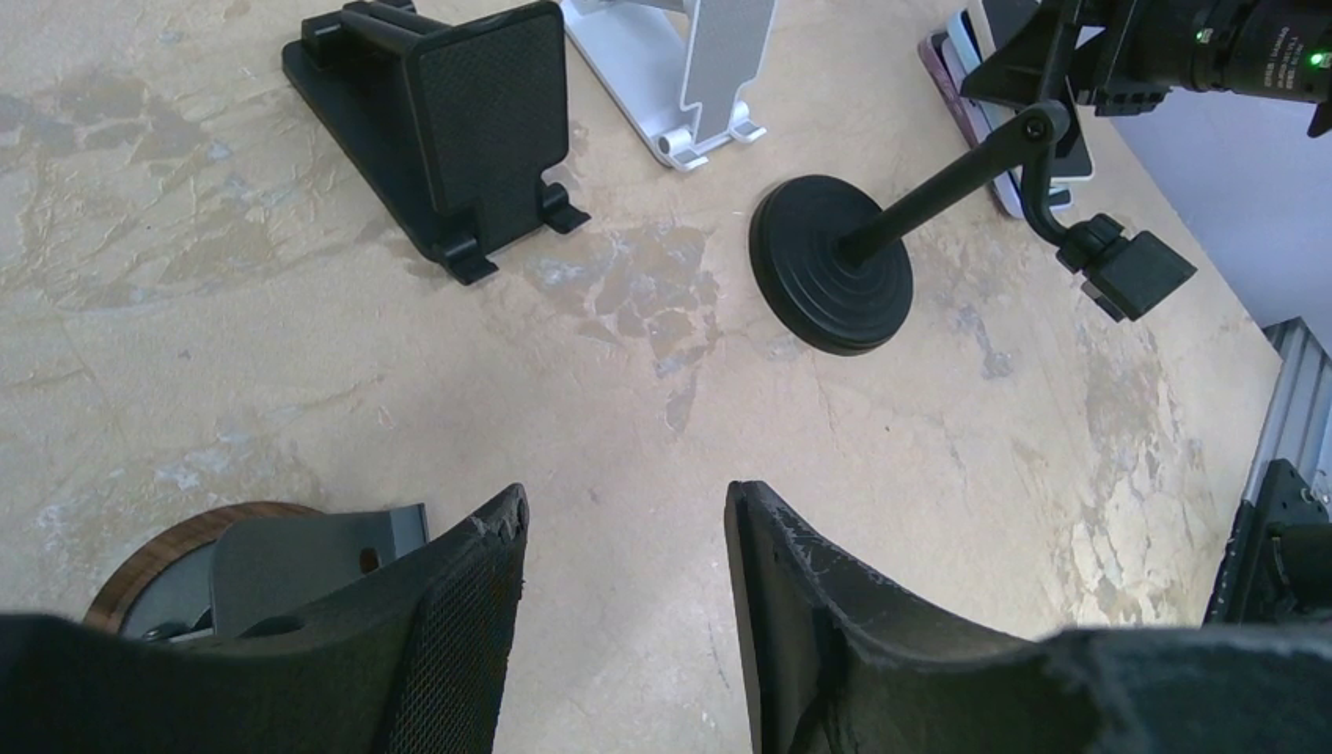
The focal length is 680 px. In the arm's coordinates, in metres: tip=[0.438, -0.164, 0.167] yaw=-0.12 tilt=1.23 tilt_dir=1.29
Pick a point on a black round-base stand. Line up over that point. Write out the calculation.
Black round-base stand: at (839, 299)
Where the gripper would land: (503, 563)
Offset right in the picture ≈ 0.170 m
Offset up in the picture ≈ 0.151 m
Picture right, in the arm's axes = (cos(yaw), sin(yaw)) = (cos(-0.12), sin(-0.12)) = (0.993, -0.120)
Picture up, in the arm's axes = (-sin(yaw), cos(yaw)) = (0.120, 0.993)
Move = offset right × picture right + offset up × picture up = 0.170 × (0.993, -0.120) + 0.151 × (0.120, 0.993) = (0.187, 0.130) m
Goal = tip + move = (0.438, -0.164) + (0.187, 0.130) = (0.625, -0.034) m
Length of the move = √(0.187² + 0.130²) = 0.228 m
Lined up already (within 0.02 m)? 0.228 ≥ 0.02, so no
